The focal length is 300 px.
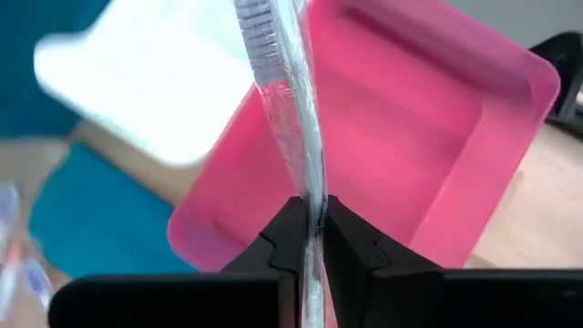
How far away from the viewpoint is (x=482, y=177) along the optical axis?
26.8 centimetres

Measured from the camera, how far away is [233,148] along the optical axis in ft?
0.866

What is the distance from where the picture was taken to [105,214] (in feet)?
0.868

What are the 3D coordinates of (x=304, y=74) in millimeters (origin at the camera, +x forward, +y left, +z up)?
(113, -6, 33)

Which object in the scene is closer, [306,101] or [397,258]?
[397,258]

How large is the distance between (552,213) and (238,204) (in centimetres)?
28.5

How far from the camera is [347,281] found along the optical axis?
7.3 cm

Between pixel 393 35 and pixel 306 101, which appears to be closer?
pixel 306 101

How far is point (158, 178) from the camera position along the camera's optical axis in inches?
10.63

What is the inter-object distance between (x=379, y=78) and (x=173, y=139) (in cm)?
19.6

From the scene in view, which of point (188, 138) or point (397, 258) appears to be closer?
point (397, 258)

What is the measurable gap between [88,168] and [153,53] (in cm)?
12.1

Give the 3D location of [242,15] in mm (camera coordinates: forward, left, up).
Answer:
(104, 16, 52)

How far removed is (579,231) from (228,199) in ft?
1.043

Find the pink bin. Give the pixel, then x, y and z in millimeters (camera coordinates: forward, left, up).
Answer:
(410,137), at (271, -111, 23)

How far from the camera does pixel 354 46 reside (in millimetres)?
279

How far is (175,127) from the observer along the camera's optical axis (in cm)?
26.9

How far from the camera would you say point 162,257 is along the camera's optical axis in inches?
10.25
